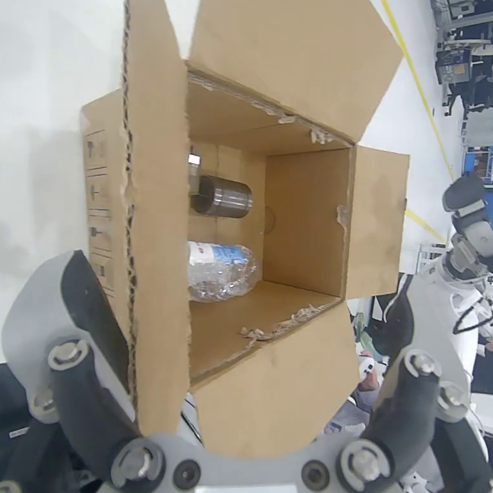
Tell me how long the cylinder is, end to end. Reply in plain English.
My estimate is 8.1 cm.

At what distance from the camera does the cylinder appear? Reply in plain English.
Close to 39.4 cm.

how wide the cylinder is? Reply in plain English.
4.9 cm

